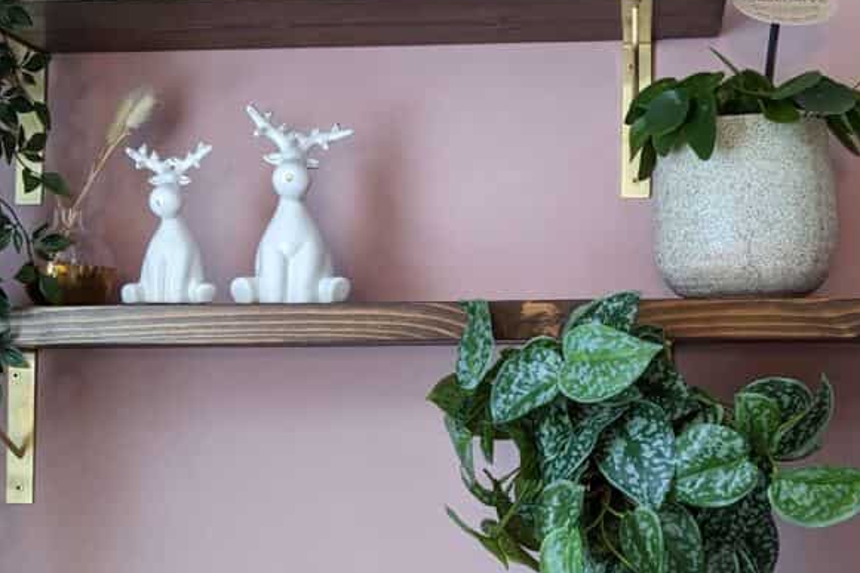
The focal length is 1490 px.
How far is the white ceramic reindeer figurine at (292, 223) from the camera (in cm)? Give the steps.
Endpoints: (257, 107), (240, 304)
Real size ≈ 17.8 cm
Size in pixels = √((257 − 240)² + (304 − 107)²) = 198 px
Depth = focal length × real size ÷ size in pixels = 1490 × 17.8 ÷ 198 = 133.9 cm
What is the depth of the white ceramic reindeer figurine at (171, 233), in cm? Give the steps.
Endpoints: (145, 144), (150, 305)
Real size ≈ 14.7 cm
Size in pixels = √((150 − 145)² + (305 − 144)²) = 161 px
Depth = focal length × real size ÷ size in pixels = 1490 × 14.7 ÷ 161 = 136.0 cm
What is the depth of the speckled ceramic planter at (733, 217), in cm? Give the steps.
Endpoints: (651, 206), (838, 207)
Real size ≈ 15.8 cm
Size in pixels = √((838 − 651)² + (207 − 206)²) = 187 px
Depth = focal length × real size ÷ size in pixels = 1490 × 15.8 ÷ 187 = 125.9 cm
